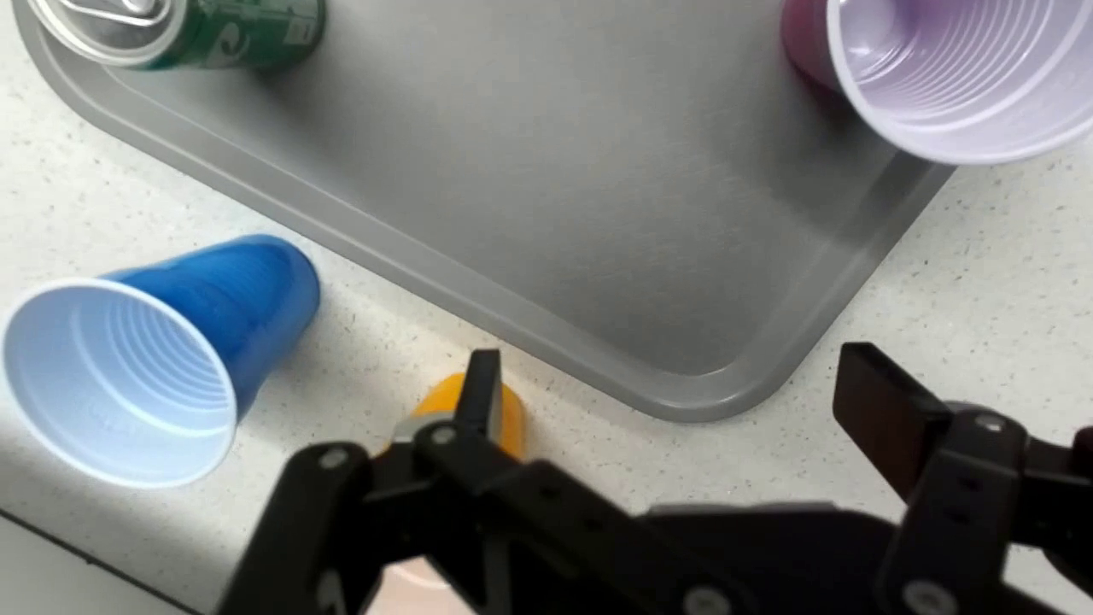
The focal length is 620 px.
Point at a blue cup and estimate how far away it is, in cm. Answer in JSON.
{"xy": [146, 347], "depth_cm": 29.3}
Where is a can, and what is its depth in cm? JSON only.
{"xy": [149, 35], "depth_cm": 19.9}
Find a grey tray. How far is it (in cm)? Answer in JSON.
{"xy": [575, 161], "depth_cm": 30.3}
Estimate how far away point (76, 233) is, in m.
0.346
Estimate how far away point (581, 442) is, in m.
0.365
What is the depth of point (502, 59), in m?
0.289
